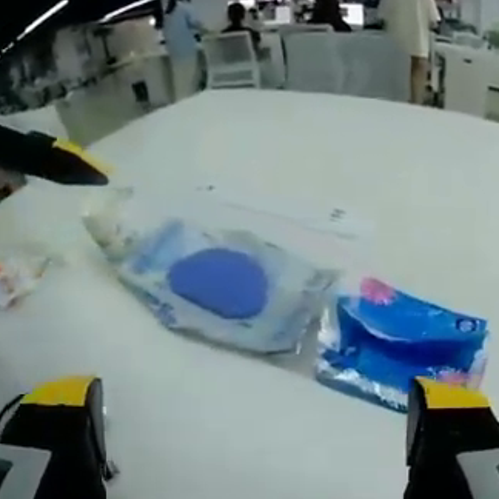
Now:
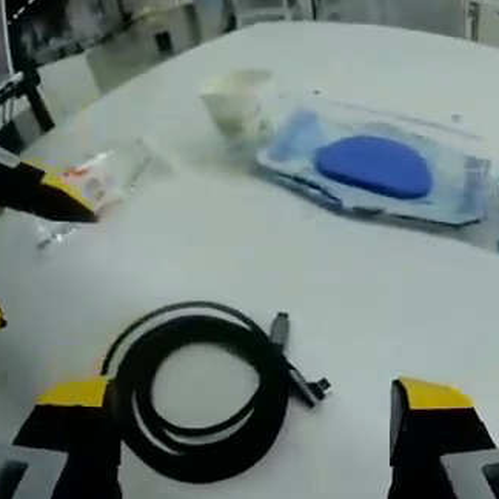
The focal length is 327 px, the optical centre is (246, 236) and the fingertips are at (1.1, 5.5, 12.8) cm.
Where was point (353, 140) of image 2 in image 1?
[207, 254]
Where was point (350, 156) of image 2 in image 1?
[197, 272]
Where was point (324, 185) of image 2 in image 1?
[165, 302]
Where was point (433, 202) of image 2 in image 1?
[253, 326]
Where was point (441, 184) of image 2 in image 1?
[274, 303]
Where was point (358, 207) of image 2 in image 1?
[184, 327]
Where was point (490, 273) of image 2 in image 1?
[299, 402]
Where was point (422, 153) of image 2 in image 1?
[267, 268]
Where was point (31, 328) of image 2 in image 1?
out of view
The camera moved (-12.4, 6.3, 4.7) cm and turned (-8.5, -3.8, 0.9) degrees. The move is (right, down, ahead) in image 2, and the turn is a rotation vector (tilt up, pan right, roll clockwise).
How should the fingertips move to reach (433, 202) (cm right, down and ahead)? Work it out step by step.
In image 1: (253, 326)
Lens distortion: too large to triangulate
Depth by eye ≈ 23.1 cm
Right of the camera ≈ 15.0 cm
Down from the camera ≈ -2.7 cm
From the fingertips = (right, down, depth) - fingertips = (15.0, -2.7, 23.1) - (1.1, 5.5, 12.8) = (13.9, -8.2, 10.3) cm
Is that point where the fingertips would close? no
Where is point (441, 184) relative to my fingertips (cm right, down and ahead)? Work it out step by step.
In image 1: (274, 303)
Lens distortion: too large to triangulate
Depth by eye ≈ 24.3 cm
Right of the camera ≈ 16.7 cm
Down from the camera ≈ -4.5 cm
From the fingertips = (right, down, depth) - fingertips = (16.7, -4.5, 24.3) - (1.1, 5.5, 12.8) = (15.6, -10.0, 11.5) cm
Is that point where the fingertips would close? no
